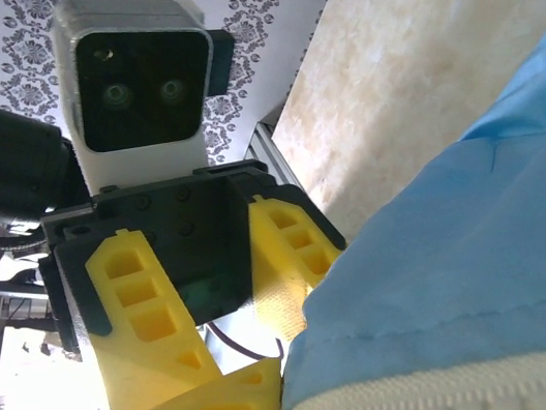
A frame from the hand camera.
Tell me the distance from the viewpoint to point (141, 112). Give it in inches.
I'd say 5.7 inches.
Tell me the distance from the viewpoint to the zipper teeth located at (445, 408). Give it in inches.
I'd say 1.8 inches.
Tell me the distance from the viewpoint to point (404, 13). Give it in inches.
I'd say 15.6 inches.
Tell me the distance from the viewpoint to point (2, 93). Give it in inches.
I'd say 22.6 inches.
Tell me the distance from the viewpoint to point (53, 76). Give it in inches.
I'd say 22.8 inches.
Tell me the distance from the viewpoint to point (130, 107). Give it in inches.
I'd say 5.6 inches.
